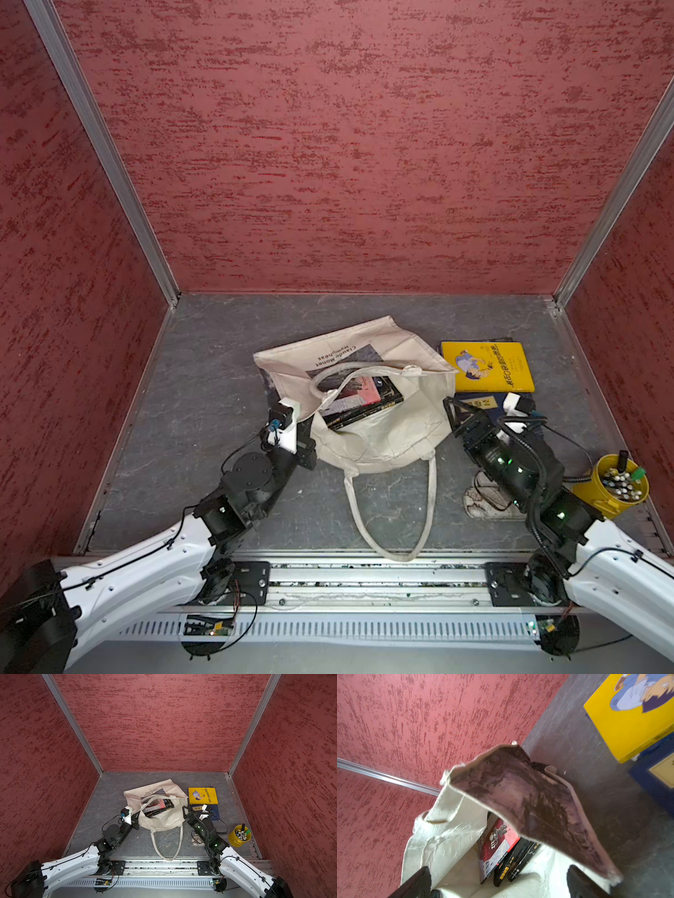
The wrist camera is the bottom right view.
<question>How far must the fingertips go to be at the yellow book located at (x=644, y=712)? Tell me briefly.</question>
<answer>Around 25.9 cm, I'd say.</answer>
